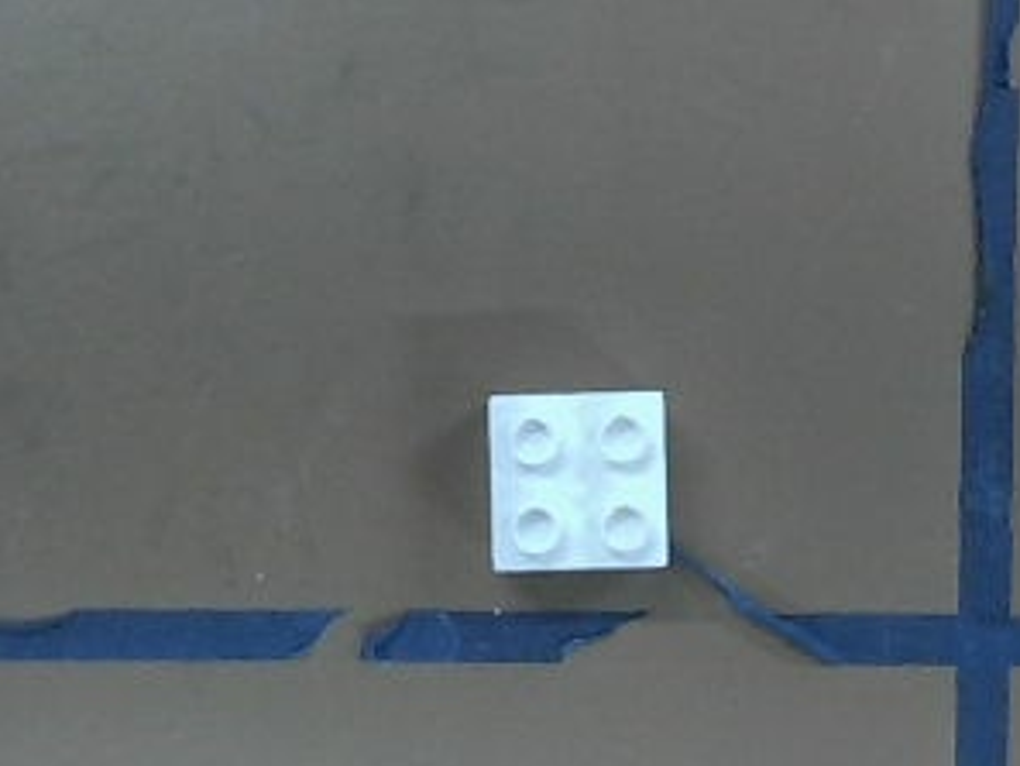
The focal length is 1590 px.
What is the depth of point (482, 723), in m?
0.30
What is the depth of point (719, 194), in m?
0.30
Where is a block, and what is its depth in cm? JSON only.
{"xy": [575, 458], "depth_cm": 28.3}
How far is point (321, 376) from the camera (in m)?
0.30
